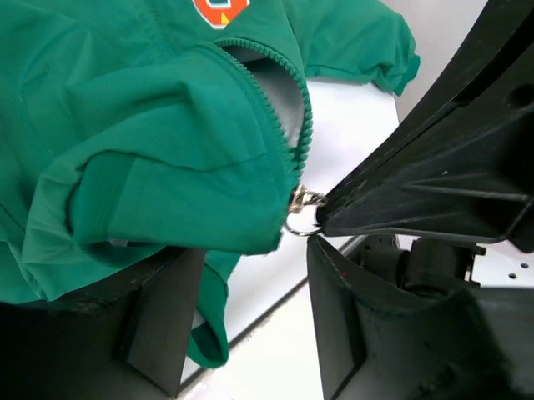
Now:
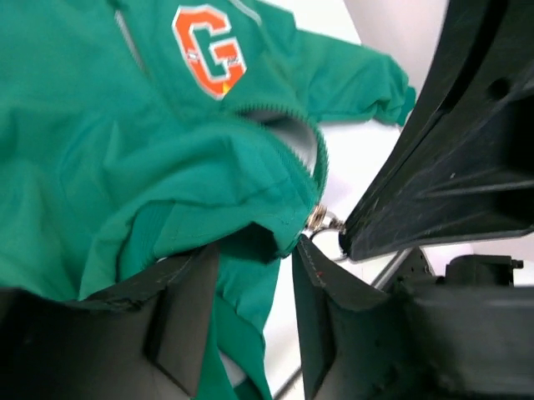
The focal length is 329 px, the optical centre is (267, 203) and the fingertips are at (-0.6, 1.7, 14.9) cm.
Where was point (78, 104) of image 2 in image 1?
[48, 4]
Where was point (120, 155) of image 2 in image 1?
[88, 76]
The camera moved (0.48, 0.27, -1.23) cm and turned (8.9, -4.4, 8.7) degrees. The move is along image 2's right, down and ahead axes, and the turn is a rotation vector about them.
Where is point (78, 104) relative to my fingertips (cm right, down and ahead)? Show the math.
Same point in image 1: (48, 4)
Lens distortion: small
Corrected for the turn = (48, 4) rotated by (-8.9, 4.4, -8.7) degrees = (75, 104)
Disparity in x = 75 - 78 = -3 px, too small to triangulate
Depth by eye ≈ 24.7 cm
Right of the camera ≈ -14.4 cm
Down from the camera ≈ -7.5 cm
From the fingertips = (right, down, depth) - fingertips = (-14.4, -7.5, 24.7) - (-0.6, 1.7, 14.9) = (-13.8, -9.2, 9.8) cm
Between the fingers? no
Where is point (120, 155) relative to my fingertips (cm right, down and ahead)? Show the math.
Same point in image 1: (88, 76)
Lens distortion: small
Corrected for the turn = (88, 76) rotated by (-8.9, 4.4, -8.7) degrees = (114, 159)
Disparity in x = 114 - 120 = -6 px, too small to triangulate
Depth by eye ≈ 24.5 cm
Right of the camera = (x - centre x) * depth / focal length = (120 - 267) * 24.5 / 329 = -10.9 cm
Down from the camera = (y - centre y) * depth / focal length = (155 - 203) * 24.5 / 329 = -3.6 cm
From the fingertips = (right, down, depth) - fingertips = (-10.9, -3.6, 24.5) - (-0.6, 1.7, 14.9) = (-10.3, -5.3, 9.6) cm
Between the fingers? no
